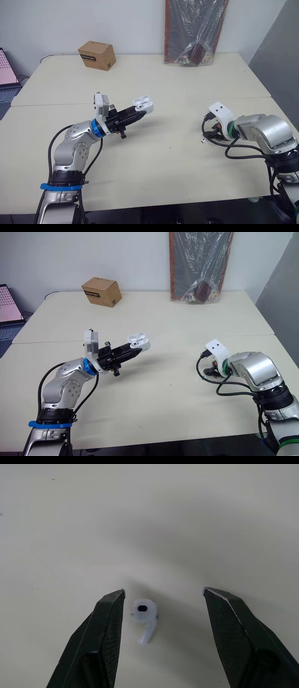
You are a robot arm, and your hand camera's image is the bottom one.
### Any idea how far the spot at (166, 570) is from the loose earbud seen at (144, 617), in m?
0.033 m

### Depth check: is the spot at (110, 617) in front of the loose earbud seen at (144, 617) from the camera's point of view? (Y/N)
Y

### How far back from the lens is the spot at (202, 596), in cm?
11.3 cm

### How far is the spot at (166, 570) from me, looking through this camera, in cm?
12.1 cm

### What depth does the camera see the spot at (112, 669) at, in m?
0.071 m

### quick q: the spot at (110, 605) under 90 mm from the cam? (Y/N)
Y

